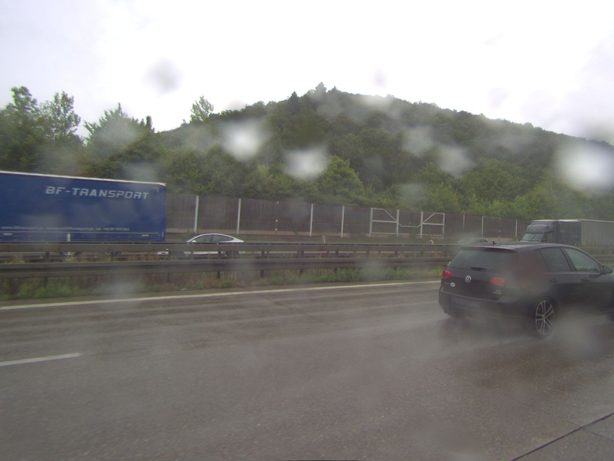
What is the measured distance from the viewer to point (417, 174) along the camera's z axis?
62.6 meters

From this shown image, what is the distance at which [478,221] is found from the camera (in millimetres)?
53365

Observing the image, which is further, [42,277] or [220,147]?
[220,147]

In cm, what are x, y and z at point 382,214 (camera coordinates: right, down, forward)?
(908, -188, 4533)

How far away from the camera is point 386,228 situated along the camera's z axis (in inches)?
1792

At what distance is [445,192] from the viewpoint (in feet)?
181

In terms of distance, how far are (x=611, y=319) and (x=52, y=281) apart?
11.3m

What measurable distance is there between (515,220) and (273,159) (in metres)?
38.7

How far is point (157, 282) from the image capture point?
31.4 ft

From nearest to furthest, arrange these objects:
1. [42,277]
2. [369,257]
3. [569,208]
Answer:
[42,277] < [369,257] < [569,208]

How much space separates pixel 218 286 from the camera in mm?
10080

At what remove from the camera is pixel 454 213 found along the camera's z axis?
51085 mm

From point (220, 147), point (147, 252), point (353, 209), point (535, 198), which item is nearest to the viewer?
point (147, 252)

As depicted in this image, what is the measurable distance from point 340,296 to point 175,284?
510cm

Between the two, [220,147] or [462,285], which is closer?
[462,285]

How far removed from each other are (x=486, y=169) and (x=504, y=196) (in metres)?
6.77

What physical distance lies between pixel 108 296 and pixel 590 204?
89319 millimetres

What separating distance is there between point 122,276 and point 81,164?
86.1 ft

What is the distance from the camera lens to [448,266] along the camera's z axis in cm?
499

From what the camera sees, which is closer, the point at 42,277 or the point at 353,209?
the point at 42,277

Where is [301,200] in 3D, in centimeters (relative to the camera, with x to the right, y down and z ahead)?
(-59, -308, 4016)

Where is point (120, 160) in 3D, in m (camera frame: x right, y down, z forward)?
(-15.66, -5.65, 32.53)

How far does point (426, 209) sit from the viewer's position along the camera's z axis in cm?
4872
